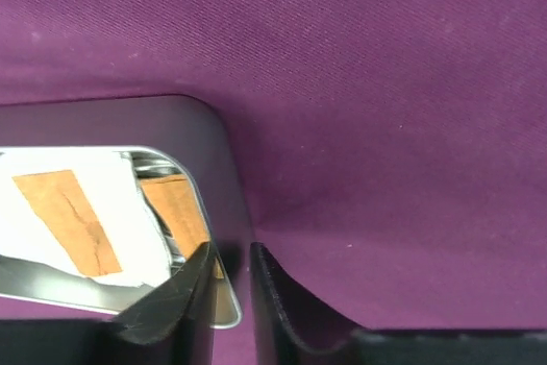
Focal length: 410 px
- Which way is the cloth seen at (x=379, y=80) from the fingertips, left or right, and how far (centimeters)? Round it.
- 4 centimeters right.
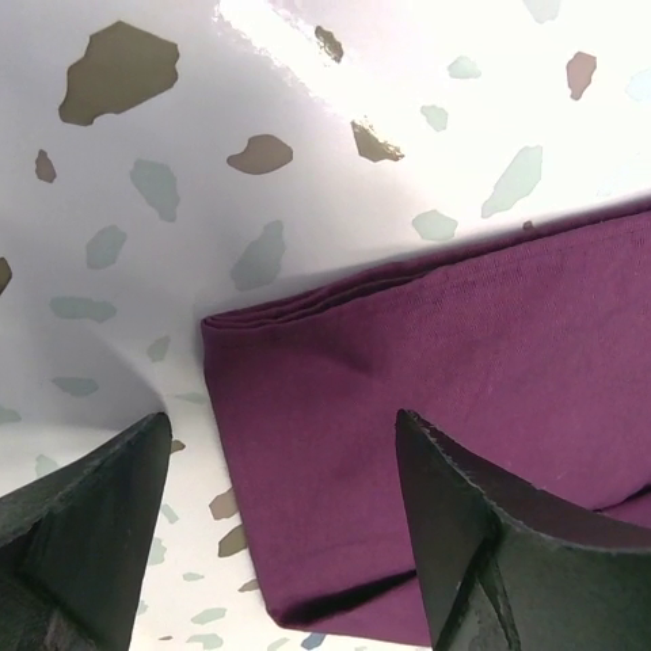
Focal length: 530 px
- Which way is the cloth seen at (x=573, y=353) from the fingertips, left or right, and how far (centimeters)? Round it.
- 10 centimeters right.
